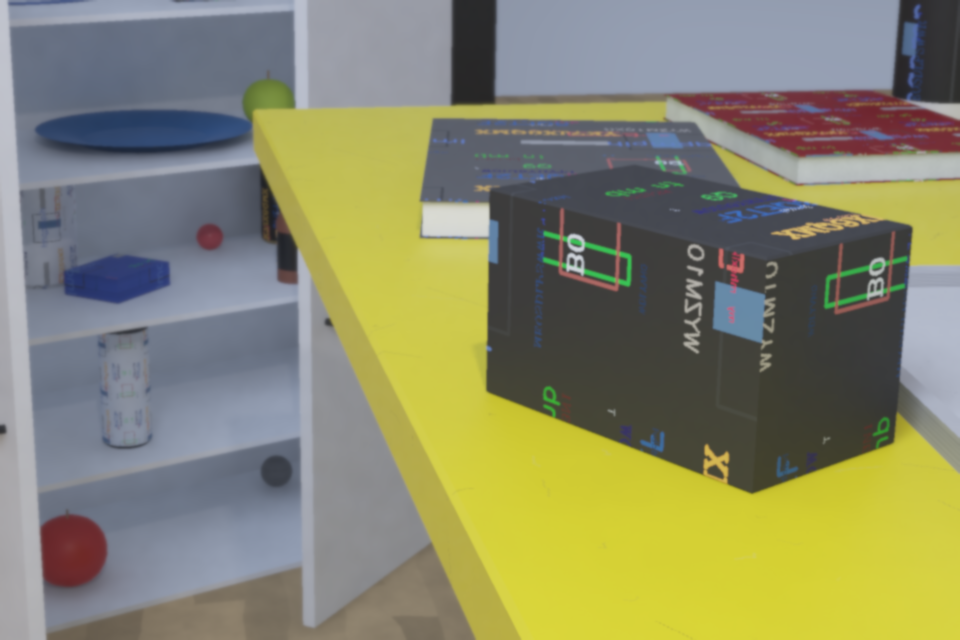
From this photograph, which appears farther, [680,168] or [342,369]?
[342,369]

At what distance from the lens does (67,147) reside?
6.026ft

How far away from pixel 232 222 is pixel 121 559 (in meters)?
0.43

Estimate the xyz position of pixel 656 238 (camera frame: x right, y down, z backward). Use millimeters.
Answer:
(53, -25, -522)

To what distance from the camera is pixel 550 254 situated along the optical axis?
22.05 inches

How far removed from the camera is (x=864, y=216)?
21.42 inches

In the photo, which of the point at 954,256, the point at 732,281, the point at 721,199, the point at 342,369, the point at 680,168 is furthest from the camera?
the point at 342,369

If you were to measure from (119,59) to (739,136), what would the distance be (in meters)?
1.13

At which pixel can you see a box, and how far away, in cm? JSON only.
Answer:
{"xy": [698, 320], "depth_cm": 51.5}

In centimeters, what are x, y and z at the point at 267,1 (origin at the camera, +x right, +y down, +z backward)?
(-22.1, -33.2, -180.2)

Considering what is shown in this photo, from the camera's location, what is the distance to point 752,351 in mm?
501

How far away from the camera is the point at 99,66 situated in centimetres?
196.8

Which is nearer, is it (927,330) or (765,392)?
(765,392)

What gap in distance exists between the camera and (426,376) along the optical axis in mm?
614

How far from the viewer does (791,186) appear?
944 millimetres

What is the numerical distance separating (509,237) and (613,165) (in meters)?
0.33

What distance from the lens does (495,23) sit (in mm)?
3052

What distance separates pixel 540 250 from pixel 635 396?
0.06 m
